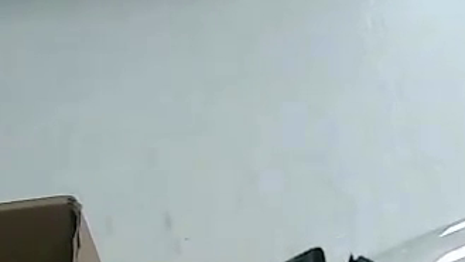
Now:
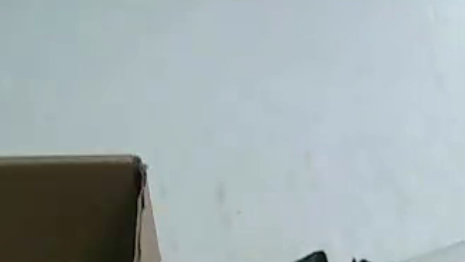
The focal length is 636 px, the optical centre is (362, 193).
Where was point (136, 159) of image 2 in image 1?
[71, 199]
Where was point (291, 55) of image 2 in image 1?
[232, 75]
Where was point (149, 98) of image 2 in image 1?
[90, 132]
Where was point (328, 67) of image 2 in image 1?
[269, 83]
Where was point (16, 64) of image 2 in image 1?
out of view
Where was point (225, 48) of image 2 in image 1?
[165, 75]
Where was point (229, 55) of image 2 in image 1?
[169, 81]
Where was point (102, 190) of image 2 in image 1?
[38, 232]
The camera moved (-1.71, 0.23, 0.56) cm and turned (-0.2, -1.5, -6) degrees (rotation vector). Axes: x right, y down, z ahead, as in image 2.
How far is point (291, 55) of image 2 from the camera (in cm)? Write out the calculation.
Same point in image 1: (232, 75)
Lens distortion: small
Corrected for the turn = (232, 75) rotated by (0.2, 1.5, 6) degrees = (262, 61)
Disparity in x = 262 - 291 = -29 px
Pixels from centre = 262 - 362 = -100 px
Depth = (focal length * move right - pixels from centre * move ahead) / disparity = (636 * (-1.71) - (-100) * 0.56) / (-29) = (-1087.56 - (-56)) / (-29) = -1031.56 / (-29) = 35.6 cm
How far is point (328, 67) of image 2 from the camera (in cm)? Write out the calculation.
Same point in image 1: (269, 83)
Lens distortion: small
Corrected for the turn = (269, 83) rotated by (0.2, 1.5, 6) degrees = (298, 73)
Disparity in x = 298 - 328 = -30 px
Pixels from centre = 298 - 362 = -64 px
Depth = (focal length * move right - pixels from centre * move ahead) / disparity = (636 * (-1.71) - (-64) * 0.56) / (-30) = (-1087.56 - (-35.84)) / (-30) = -1051.72 / (-30) = 35.1 cm
